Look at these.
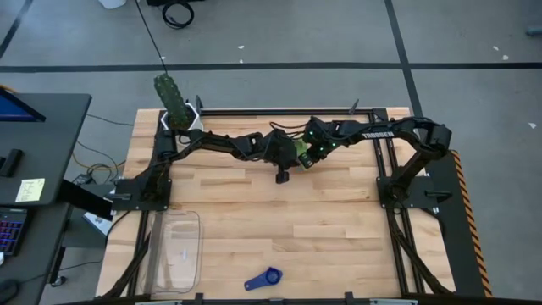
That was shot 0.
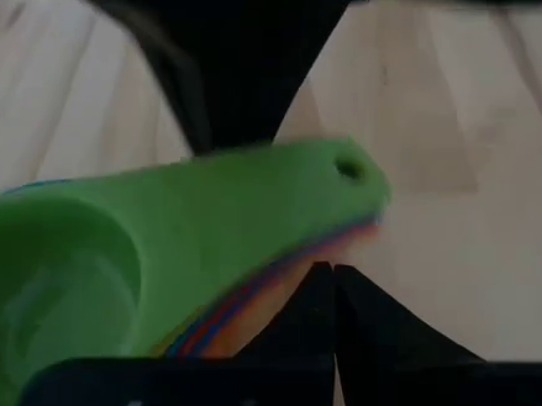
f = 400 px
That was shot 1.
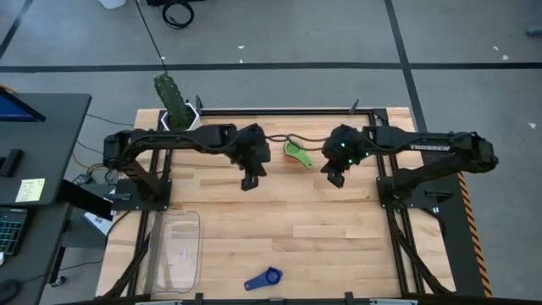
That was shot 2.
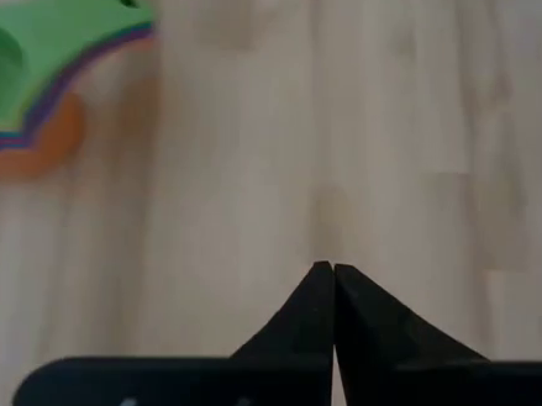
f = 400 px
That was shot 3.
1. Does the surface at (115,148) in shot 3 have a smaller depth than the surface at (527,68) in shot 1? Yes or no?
no
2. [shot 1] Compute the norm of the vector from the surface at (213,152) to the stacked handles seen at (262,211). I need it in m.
0.027
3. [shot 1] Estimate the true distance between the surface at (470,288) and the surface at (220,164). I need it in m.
0.115
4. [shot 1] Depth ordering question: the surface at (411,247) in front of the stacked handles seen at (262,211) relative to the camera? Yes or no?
no
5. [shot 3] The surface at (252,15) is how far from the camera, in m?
0.323
